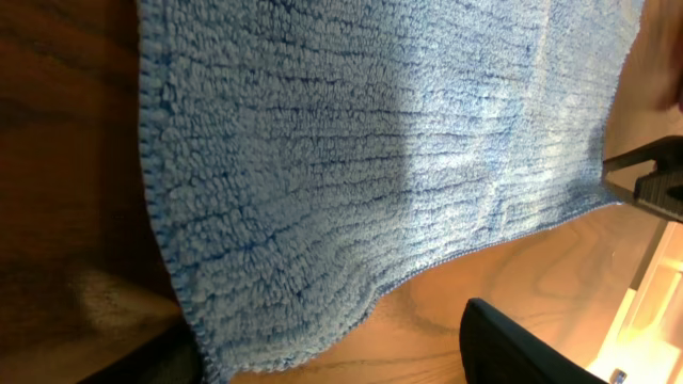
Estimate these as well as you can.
For the fingers to line up with the cloth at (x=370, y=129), the hand should shift 9mm right.
In the camera picture, the jaws need to travel toward the cloth by going up.
Projected onto the approach axis, the distance from the fingertips to the cloth comes to 34mm.
